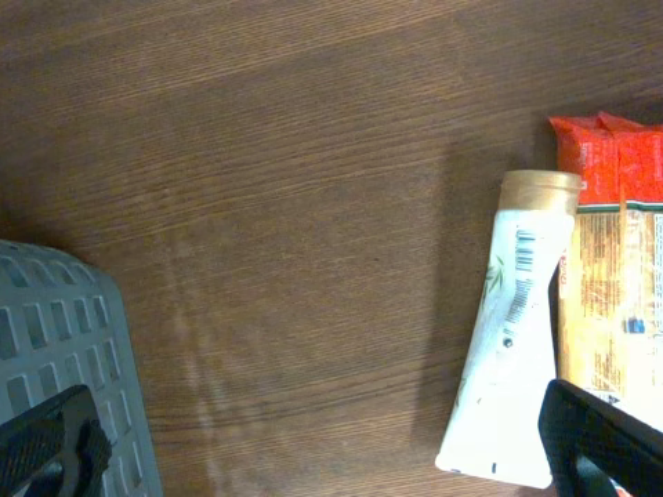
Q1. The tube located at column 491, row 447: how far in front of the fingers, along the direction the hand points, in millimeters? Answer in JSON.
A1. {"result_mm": 146}

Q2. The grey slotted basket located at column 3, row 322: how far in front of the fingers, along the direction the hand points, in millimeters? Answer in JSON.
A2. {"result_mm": 111}

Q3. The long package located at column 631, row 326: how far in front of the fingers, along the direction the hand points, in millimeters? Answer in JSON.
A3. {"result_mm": 165}

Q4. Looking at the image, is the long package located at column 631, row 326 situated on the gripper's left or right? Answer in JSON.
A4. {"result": "right"}

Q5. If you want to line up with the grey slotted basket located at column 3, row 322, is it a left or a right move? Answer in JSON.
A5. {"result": "left"}

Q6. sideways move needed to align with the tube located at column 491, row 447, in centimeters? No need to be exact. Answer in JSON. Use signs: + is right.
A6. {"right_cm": 12}

